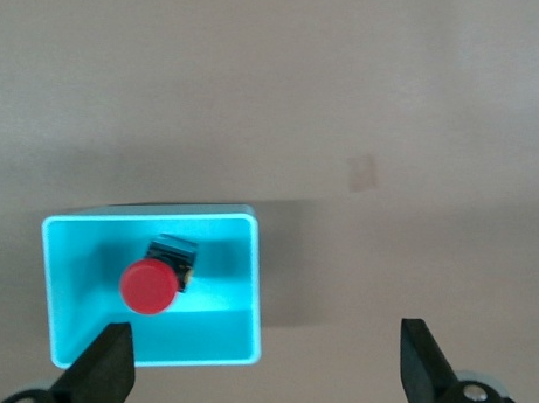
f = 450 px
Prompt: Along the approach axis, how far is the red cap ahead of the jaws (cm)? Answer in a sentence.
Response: The axial distance from the jaws to the red cap is 13.2 cm.

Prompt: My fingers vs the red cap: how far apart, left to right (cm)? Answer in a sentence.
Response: With respect to the gripper tips, the lateral displacement of the red cap is 8.9 cm to the left.

